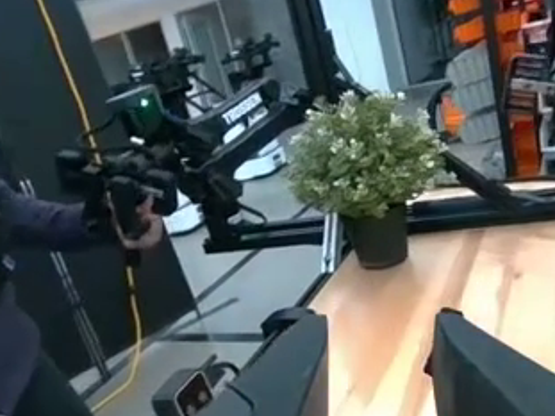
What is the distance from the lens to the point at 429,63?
5.25 metres

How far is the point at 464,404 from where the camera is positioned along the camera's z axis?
0.271 feet

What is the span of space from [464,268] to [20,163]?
214.0 cm

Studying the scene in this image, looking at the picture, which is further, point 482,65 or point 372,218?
point 482,65

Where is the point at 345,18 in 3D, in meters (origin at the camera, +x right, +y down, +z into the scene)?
(0.639, -1.743, 5.384)

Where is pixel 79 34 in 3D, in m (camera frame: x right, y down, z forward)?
(-0.859, -0.753, 2.627)

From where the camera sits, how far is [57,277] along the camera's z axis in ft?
8.22

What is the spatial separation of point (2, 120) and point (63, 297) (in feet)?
2.49

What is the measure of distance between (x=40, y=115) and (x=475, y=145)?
2.09 metres

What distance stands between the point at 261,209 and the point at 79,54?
1941 mm

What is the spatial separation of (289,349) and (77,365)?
2.71 meters

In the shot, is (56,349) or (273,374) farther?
(56,349)

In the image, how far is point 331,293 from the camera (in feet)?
2.31

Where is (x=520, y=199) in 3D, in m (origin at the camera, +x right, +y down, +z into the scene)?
(0.321, -0.012, 0.737)

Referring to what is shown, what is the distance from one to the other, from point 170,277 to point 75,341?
597 mm

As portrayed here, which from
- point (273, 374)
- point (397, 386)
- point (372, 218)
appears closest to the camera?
point (273, 374)

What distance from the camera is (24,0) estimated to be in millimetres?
2443

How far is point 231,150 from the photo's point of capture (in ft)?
3.05

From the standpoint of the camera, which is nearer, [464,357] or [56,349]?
[464,357]

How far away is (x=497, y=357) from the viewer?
80 mm

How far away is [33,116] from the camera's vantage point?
8.009 feet

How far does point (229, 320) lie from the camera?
293.6 centimetres

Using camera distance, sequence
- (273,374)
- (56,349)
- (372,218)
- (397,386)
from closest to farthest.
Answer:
(273,374) → (397,386) → (372,218) → (56,349)
